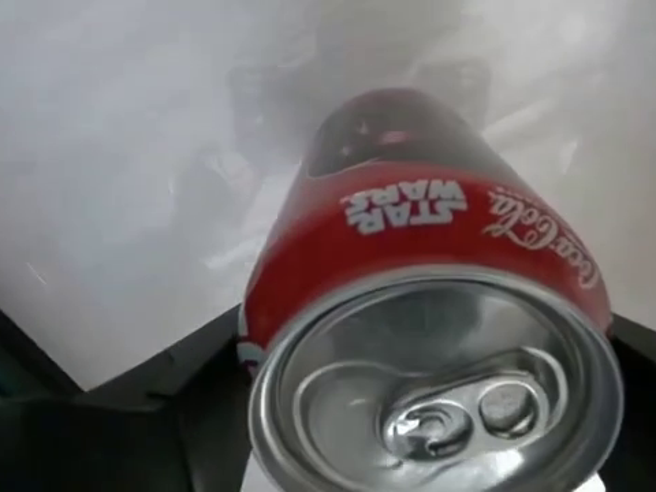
<question>camera to the upright red can at (427, 226) distance pls
In metres, please. Roughly is fine. Format: JSON</question>
<answer>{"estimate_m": 0.07}</answer>
<question>camera to the point at (494, 116) distance pls
In metres, please. Roughly is fine. Format: JSON</question>
<answer>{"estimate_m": 0.17}</answer>
<question>camera to the point at (126, 182) distance pls
In metres, please. Roughly is fine. Format: JSON</question>
<answer>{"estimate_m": 0.18}</answer>
<question>camera to the point at (189, 163) distance pls
In metres, please. Roughly is fine. Format: JSON</question>
<answer>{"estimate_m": 0.17}</answer>
<question>camera to the point at (267, 328) distance pls
In metres, please. Roughly is fine. Format: JSON</question>
<answer>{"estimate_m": 0.07}</answer>
